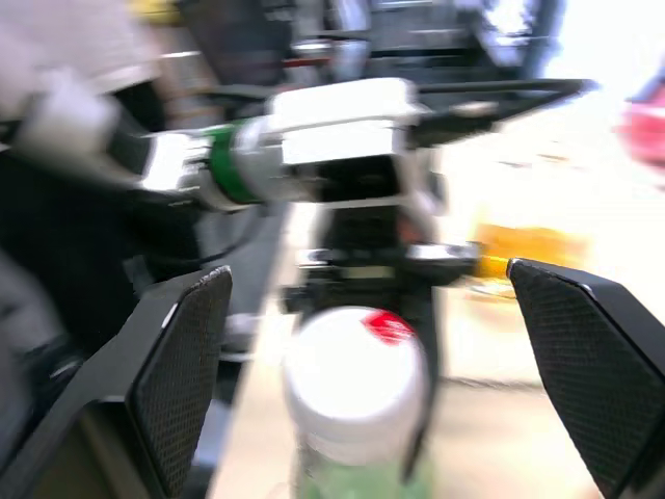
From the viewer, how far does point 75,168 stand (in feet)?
0.892

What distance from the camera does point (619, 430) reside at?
0.064 m

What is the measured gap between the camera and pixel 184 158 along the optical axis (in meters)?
0.295

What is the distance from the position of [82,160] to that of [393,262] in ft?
0.743

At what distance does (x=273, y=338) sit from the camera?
1.118ft

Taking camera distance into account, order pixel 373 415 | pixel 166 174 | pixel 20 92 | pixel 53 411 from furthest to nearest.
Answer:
pixel 166 174 → pixel 20 92 → pixel 373 415 → pixel 53 411

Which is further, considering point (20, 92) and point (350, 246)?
point (20, 92)

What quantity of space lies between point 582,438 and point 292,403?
0.208 feet

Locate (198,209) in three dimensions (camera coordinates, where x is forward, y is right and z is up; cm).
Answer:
(30.8, -10.1, 2.8)

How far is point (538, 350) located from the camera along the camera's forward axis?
0.294 ft

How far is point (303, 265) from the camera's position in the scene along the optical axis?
175 mm

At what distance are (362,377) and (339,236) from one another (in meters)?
0.080

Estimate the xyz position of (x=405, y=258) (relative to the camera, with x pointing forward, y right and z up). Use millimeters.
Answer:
(165, 30, -5)

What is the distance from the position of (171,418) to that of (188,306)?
19 mm

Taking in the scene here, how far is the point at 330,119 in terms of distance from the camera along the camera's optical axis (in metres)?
0.142

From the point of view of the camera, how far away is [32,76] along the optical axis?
0.771ft

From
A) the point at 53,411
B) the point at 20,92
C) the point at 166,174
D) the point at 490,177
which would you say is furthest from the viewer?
the point at 490,177

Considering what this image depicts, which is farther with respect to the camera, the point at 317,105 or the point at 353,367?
the point at 317,105

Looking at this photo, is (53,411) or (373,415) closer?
(53,411)

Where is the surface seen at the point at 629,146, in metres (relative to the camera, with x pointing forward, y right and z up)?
(0.525, 0.387, 0.132)

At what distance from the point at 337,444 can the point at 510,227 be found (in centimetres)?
26.3

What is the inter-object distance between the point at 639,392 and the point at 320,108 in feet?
0.401

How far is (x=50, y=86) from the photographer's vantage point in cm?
24.3
